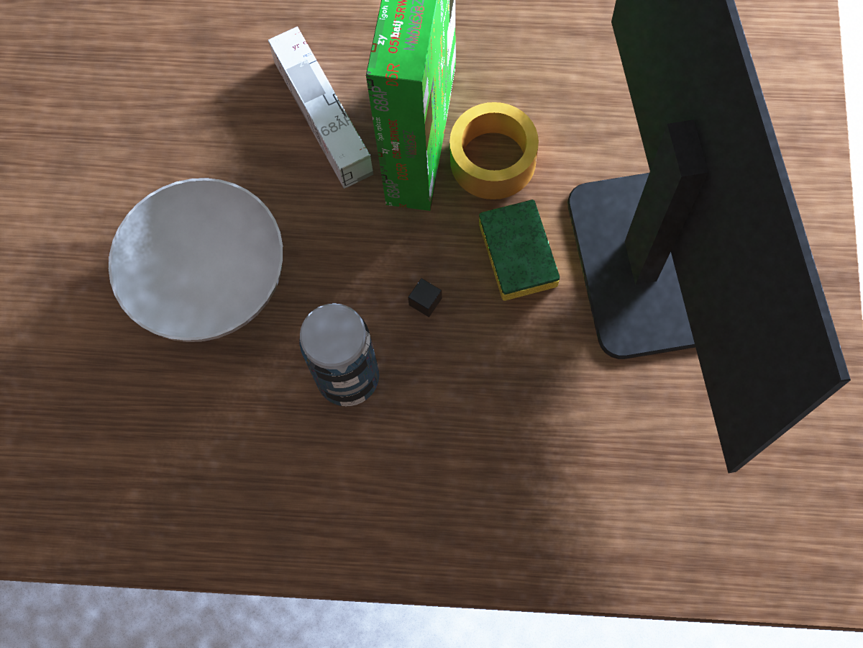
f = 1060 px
Distance from camera: which is greater, the sponge located at (x=518, y=250) or the monitor located at (x=708, y=230)?
[A] the monitor
[B] the sponge
Answer: [B] the sponge
Q: distance between the cube located at (x=425, y=297) and the sponge located at (x=518, y=250)?
[A] 8.8 in
[B] 4.8 in
Answer: [B] 4.8 in
I need to know if the spot at pixel (x=661, y=324) is closer than 63 in to the camera.
[A] No
[B] Yes
Answer: [B] Yes
